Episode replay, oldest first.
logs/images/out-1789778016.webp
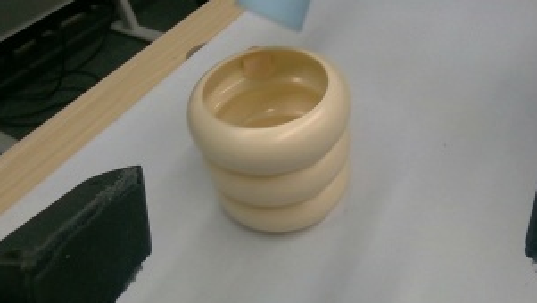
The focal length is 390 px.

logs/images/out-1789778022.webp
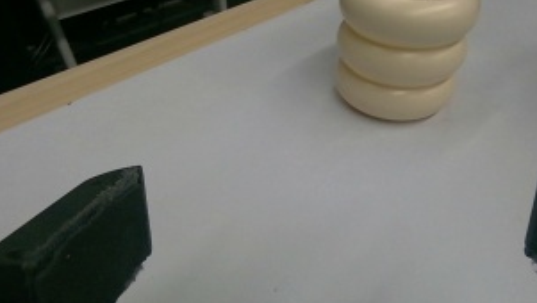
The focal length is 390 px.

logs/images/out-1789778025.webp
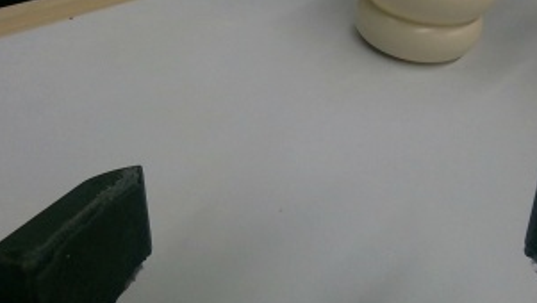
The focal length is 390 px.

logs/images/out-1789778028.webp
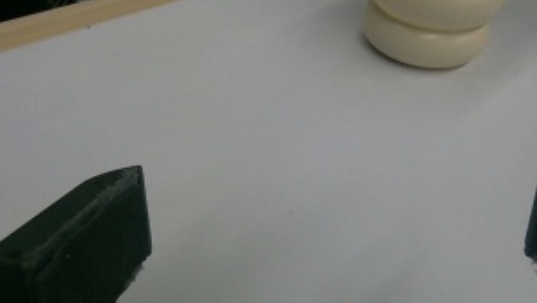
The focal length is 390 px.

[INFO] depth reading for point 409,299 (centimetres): 17.1
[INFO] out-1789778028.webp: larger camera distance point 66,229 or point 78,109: point 78,109
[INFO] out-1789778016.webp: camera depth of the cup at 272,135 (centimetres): 21.4
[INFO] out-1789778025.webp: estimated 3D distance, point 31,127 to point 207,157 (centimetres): 10.7
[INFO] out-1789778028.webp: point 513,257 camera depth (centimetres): 18.5
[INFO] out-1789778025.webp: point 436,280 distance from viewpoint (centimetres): 17.4
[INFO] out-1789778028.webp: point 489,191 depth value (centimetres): 21.4
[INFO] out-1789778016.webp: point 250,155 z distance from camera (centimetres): 21.8
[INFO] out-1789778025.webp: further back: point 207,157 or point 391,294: point 207,157
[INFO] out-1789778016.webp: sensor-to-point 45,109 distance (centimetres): 159.1
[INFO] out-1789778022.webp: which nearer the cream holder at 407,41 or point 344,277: point 344,277
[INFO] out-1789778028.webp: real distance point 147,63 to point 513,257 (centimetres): 27.4
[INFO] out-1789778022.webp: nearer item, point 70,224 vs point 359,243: point 70,224
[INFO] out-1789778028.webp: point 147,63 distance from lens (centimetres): 30.3
